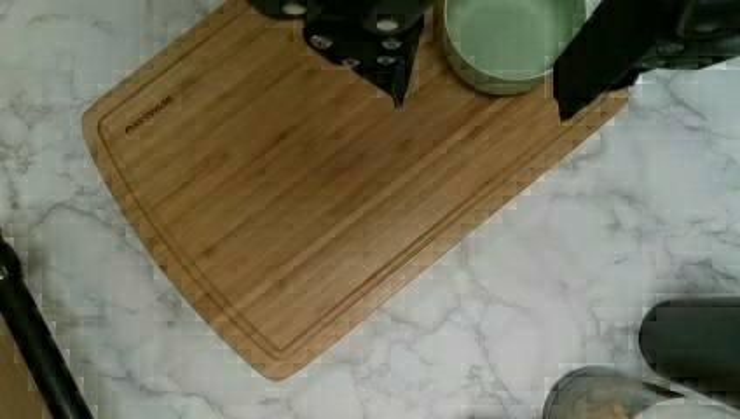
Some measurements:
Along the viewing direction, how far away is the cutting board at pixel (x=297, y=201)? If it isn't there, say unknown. About 46.1 centimetres from the camera.
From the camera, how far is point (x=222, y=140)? 46.9 centimetres from the camera.
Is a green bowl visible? yes
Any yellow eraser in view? no
